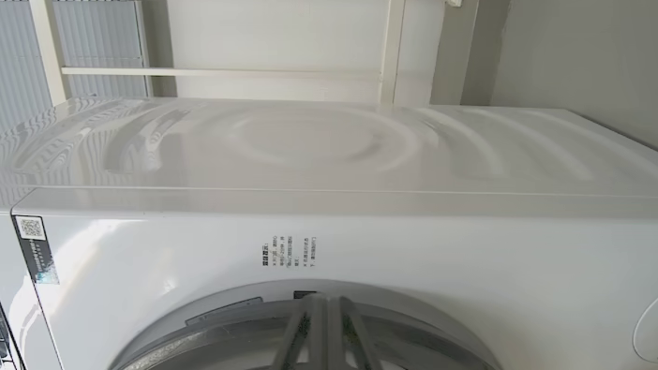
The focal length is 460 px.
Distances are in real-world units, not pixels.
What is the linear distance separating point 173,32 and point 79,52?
0.840 feet

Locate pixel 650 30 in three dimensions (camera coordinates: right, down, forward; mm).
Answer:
(413, -198, 615)

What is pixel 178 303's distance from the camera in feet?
1.30

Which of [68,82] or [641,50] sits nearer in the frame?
[641,50]

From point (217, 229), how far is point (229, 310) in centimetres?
7.1

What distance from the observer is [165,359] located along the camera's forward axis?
14.53 inches

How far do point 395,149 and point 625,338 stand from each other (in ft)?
0.96

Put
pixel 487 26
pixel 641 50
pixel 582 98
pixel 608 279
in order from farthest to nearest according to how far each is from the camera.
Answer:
pixel 487 26 → pixel 582 98 → pixel 641 50 → pixel 608 279

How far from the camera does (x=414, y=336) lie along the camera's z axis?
1.199ft

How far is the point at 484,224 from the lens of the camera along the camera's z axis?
38.0 cm

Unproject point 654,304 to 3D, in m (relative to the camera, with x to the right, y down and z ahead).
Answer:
(0.303, 0.111, 0.423)

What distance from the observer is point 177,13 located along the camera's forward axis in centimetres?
106.4

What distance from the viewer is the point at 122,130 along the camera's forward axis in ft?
1.72

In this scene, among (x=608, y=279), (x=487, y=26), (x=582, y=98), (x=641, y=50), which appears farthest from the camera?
(x=487, y=26)

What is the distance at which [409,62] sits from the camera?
3.867 ft

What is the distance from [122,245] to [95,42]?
93.4cm

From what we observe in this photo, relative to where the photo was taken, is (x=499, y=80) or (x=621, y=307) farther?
(x=499, y=80)

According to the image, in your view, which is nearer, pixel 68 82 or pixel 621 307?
pixel 621 307

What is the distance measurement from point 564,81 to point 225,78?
727 millimetres

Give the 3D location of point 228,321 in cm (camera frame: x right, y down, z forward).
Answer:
(-8.3, 11.3, 36.7)

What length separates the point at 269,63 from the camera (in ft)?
3.65

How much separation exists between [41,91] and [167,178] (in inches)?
40.46

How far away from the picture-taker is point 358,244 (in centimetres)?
38.3
